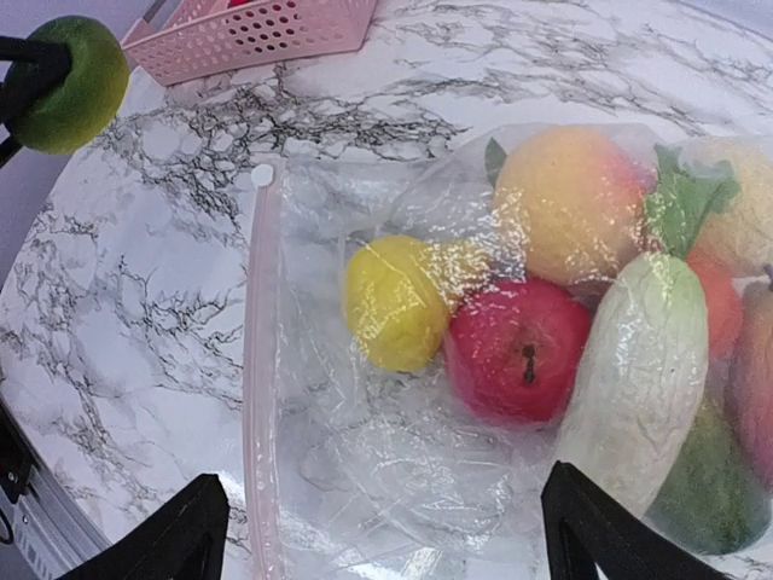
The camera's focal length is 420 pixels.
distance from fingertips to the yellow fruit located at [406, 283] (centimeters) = 11
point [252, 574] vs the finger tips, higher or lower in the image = lower
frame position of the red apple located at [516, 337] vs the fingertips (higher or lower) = higher
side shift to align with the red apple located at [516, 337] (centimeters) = right 6
